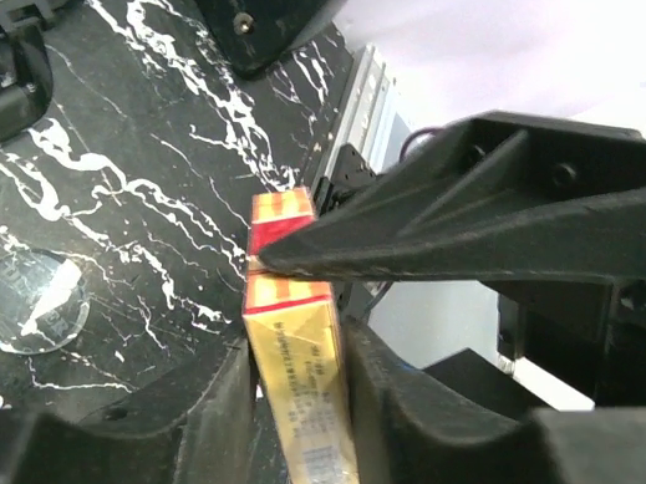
how far is the surface at (641, 186) from the surface at (193, 126) in real life
Roughly is fine. 366 mm
Distance, the surface at (468, 276) to the surface at (61, 115)? Roughly is fine. 316 mm
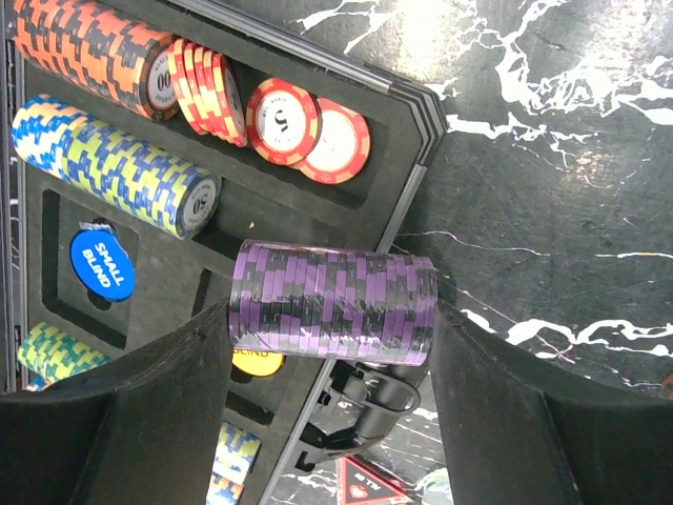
how far is the surface at (470, 456) from the surface at (204, 231) in real life
Roughly is fine. 173 mm
Distance, the surface at (505, 183) to the surface at (184, 98)? Roughly is fine. 159 mm
